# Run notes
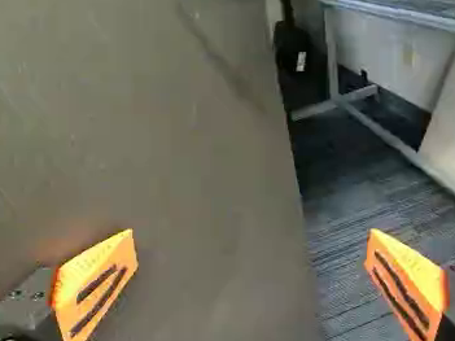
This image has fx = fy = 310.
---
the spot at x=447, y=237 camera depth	40.8 inches
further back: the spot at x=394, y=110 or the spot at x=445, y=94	The spot at x=394, y=110
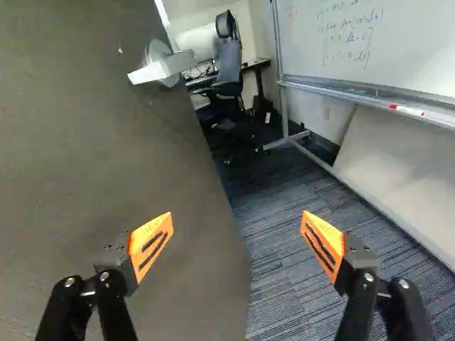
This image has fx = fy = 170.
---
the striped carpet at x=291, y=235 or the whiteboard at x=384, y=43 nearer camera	The whiteboard
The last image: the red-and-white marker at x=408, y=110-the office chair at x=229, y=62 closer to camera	The red-and-white marker
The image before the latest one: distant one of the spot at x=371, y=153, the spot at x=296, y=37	The spot at x=296, y=37
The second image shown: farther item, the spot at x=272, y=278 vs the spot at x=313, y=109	The spot at x=313, y=109
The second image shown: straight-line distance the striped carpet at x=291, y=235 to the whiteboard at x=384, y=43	39.6 inches
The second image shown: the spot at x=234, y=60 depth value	64.0 inches
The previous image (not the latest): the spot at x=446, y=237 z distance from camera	40.9 inches
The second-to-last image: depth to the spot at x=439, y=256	39.2 inches
